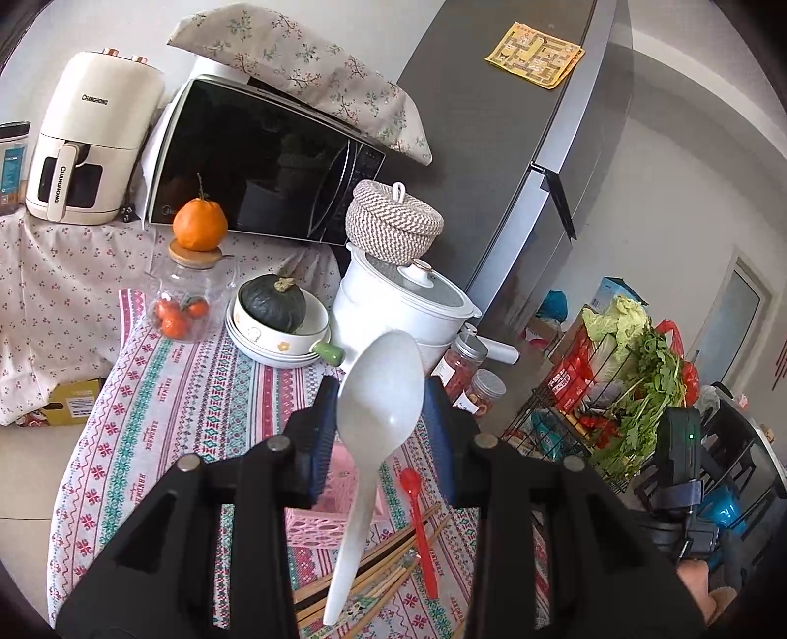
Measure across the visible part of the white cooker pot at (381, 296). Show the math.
True size ~ 20.3 cm
Edges: (333, 303), (456, 332)
Size in pixels = sqrt((456 - 333)**2 + (332 - 303)**2) = 126 px
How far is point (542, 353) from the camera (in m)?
2.360
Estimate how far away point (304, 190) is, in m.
0.546
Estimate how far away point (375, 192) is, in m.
0.447
